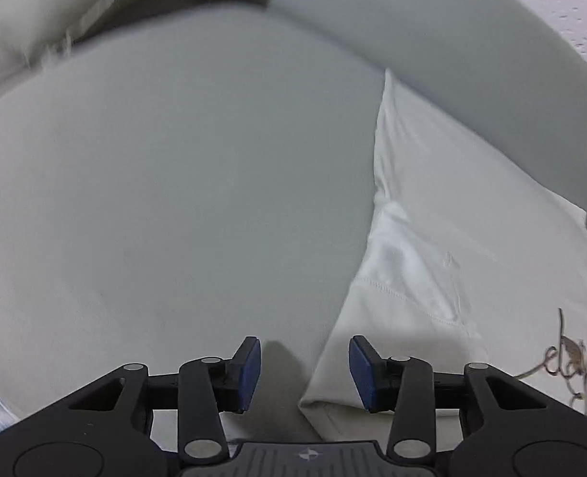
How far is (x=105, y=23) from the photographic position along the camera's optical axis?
33.6 centimetres

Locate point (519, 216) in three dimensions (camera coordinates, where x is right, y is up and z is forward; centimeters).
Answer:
(29.8, 3.3, 40.7)

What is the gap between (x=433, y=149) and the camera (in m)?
0.406

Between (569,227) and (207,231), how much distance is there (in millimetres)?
557

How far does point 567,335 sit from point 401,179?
0.883ft

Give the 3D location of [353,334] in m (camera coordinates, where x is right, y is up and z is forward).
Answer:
(0.036, -0.057, 0.207)

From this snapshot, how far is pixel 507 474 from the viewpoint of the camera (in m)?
0.044

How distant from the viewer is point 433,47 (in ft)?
1.571

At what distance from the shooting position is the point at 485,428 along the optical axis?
59 millimetres

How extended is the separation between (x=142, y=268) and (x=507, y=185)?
0.469 meters

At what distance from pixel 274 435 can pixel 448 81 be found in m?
0.546

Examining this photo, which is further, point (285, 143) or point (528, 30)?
point (528, 30)

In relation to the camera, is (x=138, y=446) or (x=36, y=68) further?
(x=36, y=68)

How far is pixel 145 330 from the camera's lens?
17.4cm

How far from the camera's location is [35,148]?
219mm

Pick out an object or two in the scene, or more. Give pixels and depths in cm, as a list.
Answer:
- white T-shirt [442, 266]: 29.0 cm
- pale grey sofa seat [152, 189]: 23.4 cm

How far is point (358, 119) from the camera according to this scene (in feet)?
1.255

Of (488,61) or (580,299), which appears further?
(488,61)
